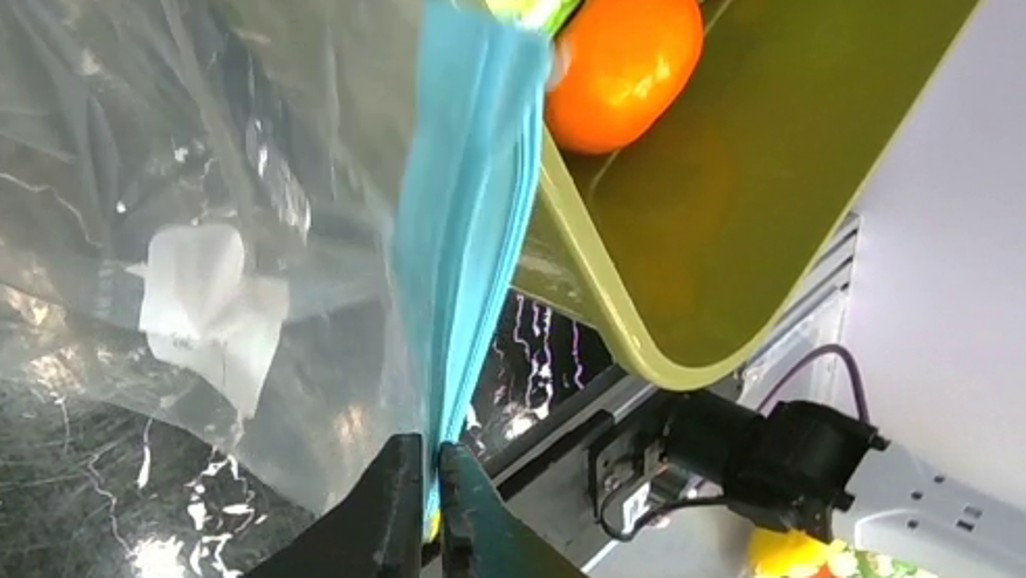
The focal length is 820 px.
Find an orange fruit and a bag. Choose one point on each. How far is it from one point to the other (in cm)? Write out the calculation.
Orange fruit: pixel (630, 49), depth ≈ 32.0 cm
Bag: pixel (199, 174), depth ≈ 29.1 cm
Offset in the image plane ≈ 17.1 cm
Depth offset = 32.0 - 29.1 = 2.9 cm
Total distance = √(offset in the image plane² + depth offset²) = √(17.1² + 2.9²) = 17.3 cm
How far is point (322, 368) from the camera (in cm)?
33.9
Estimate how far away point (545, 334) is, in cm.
49.7
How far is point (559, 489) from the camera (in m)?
0.566
